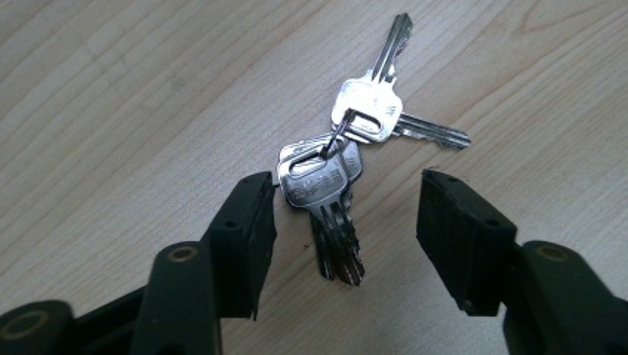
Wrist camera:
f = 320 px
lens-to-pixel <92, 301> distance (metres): 0.12
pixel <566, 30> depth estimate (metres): 0.12
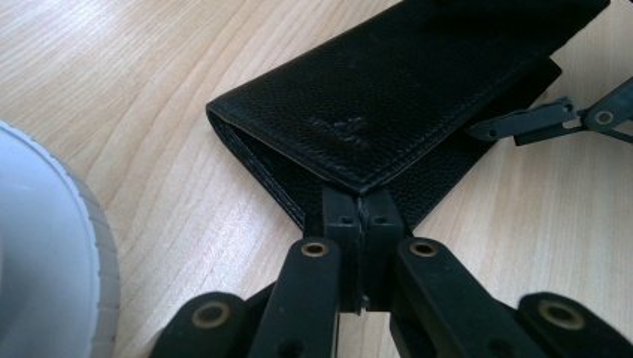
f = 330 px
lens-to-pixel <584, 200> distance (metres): 0.17
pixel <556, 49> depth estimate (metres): 0.13
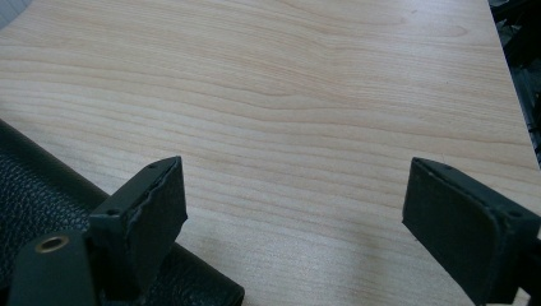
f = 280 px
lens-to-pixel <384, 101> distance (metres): 0.16
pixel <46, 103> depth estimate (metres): 0.15
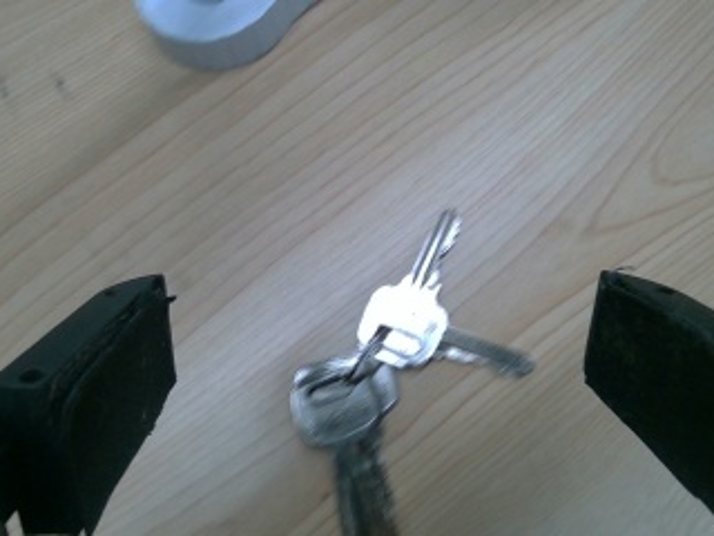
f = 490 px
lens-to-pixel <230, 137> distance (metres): 0.17
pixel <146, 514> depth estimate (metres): 0.14
